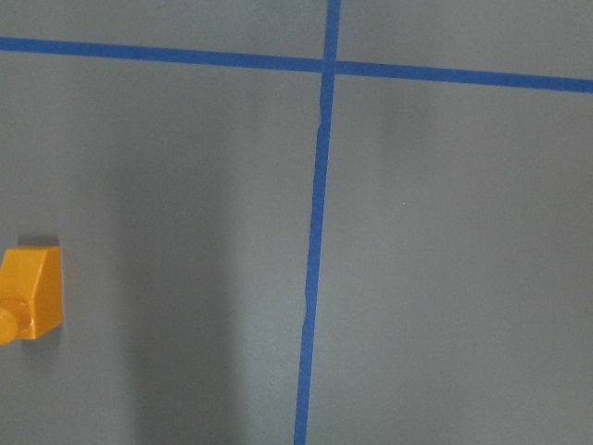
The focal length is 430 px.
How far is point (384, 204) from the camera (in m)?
0.342
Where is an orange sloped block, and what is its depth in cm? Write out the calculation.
Location: (30, 293)
Endpoints: (31, 247), (31, 339)
Span in pixels = 339 − 247 = 92 px
Physical span ≈ 6.8 cm
Distance = focal length × physical span / span in pixels = 430 × 6.8 / 92 = 31.8 cm
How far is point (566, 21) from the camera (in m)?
0.328
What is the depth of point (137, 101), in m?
0.330
